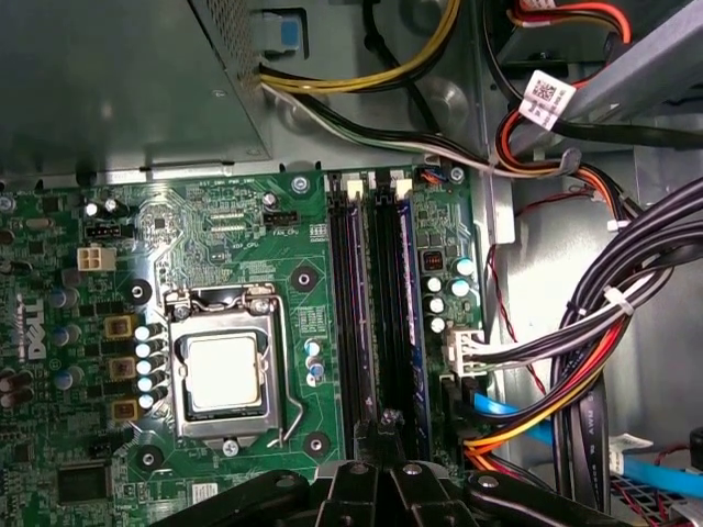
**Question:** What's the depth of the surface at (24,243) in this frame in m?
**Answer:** 0.194

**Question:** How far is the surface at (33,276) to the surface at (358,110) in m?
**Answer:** 0.169

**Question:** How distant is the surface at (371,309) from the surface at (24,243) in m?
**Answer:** 0.160

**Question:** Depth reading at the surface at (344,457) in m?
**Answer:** 0.194

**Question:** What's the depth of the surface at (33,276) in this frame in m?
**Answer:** 0.194

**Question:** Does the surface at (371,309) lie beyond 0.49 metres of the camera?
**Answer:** no

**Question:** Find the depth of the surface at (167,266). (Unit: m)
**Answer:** 0.197

